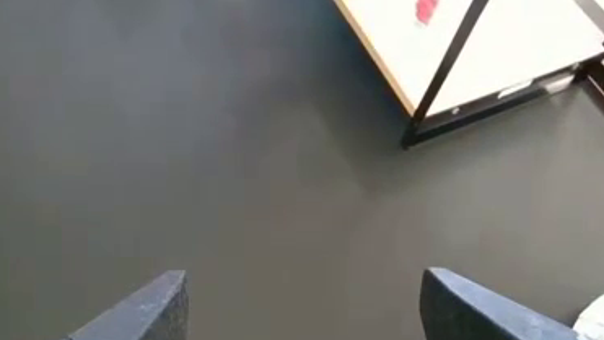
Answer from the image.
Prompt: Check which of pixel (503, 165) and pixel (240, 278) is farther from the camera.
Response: pixel (503, 165)

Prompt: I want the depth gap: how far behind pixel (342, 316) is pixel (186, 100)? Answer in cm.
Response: 8.7

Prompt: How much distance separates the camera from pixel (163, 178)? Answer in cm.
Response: 43.9

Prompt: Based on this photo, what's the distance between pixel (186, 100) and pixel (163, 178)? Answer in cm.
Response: 8.3

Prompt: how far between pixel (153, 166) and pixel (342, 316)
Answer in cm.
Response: 19.9

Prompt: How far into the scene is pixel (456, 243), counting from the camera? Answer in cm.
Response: 43.7

